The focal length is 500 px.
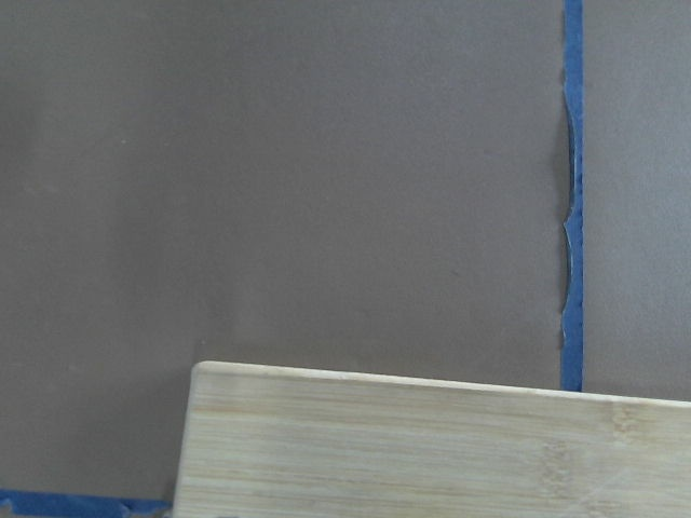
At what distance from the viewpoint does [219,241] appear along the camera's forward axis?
0.782ft

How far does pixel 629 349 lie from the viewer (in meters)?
0.234

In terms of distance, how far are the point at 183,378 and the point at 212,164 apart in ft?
0.336

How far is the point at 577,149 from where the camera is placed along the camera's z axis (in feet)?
0.812

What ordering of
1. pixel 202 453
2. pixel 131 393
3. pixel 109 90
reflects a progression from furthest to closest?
pixel 109 90 > pixel 131 393 > pixel 202 453

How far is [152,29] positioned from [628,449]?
0.972 ft

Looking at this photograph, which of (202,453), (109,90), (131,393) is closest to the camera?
(202,453)

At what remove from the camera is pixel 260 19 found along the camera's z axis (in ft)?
0.836

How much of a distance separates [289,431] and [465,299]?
0.100 m

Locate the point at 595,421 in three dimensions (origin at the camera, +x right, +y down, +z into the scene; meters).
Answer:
(0.105, 0.069, 0.211)

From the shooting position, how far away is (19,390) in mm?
227

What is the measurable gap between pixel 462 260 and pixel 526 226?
36mm

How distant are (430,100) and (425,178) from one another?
1.59 inches

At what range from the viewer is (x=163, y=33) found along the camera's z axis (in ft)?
0.829

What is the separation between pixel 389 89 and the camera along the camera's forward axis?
25.1 cm

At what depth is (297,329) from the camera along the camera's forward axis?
0.764ft

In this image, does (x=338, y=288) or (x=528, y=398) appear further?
(x=338, y=288)

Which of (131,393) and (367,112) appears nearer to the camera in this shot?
(131,393)

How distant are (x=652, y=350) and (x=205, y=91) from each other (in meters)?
0.249

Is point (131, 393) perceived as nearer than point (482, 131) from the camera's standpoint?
Yes

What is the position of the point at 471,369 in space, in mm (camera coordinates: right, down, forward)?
(58, 52, 231)

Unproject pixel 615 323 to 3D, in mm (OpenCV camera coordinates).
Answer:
(127, 31, 235)

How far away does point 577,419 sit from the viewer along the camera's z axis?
0.691ft
